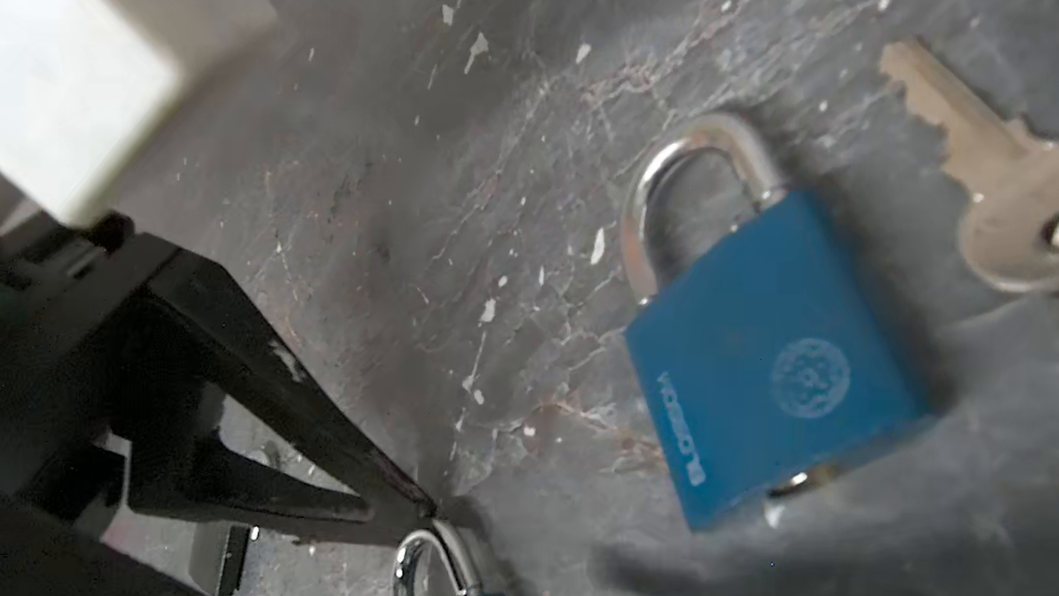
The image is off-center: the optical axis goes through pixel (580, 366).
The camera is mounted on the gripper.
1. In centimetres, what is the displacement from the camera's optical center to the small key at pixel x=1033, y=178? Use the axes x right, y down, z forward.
(6.1, -2.4, 8.2)
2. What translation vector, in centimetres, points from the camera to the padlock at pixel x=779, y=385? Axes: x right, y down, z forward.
(3.2, 0.1, 8.9)
